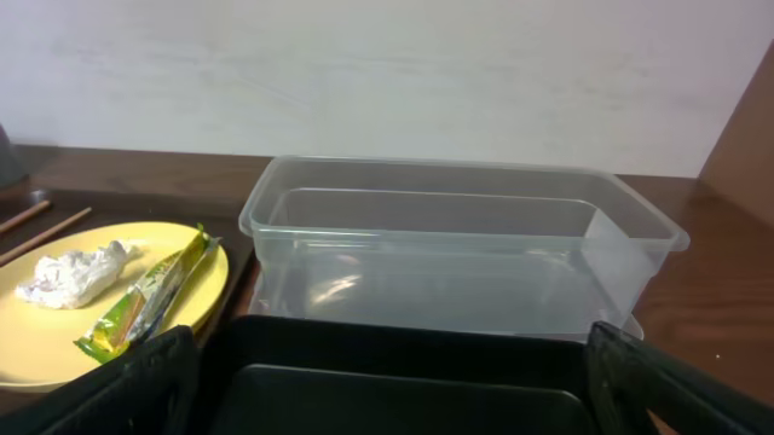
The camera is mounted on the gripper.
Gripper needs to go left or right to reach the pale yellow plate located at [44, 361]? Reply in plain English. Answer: Horizontally, the pale yellow plate located at [44, 361] is offset from the gripper to the left.
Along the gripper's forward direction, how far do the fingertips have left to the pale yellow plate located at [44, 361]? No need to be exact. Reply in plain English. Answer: The axial distance from the jaws to the pale yellow plate located at [44, 361] is 5 in.
